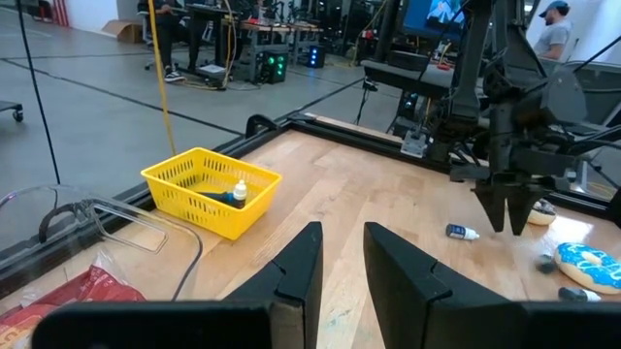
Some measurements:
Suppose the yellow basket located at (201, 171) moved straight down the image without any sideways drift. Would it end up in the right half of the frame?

No

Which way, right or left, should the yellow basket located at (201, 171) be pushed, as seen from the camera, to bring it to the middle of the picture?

Right

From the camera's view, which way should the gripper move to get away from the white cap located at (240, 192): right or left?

Right

